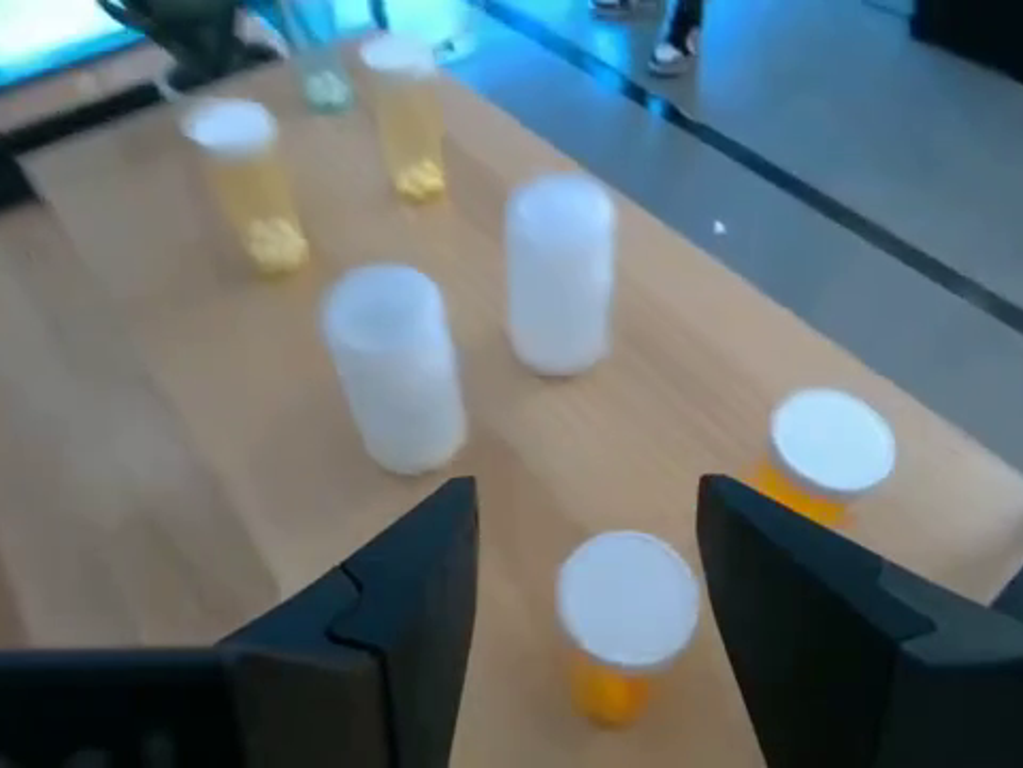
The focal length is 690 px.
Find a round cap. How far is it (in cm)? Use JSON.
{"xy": [627, 579], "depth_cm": 13.5}
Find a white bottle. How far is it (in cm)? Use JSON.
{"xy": [559, 210], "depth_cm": 20.2}
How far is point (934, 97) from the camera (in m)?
2.116
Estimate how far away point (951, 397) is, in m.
1.448
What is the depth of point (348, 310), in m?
0.180
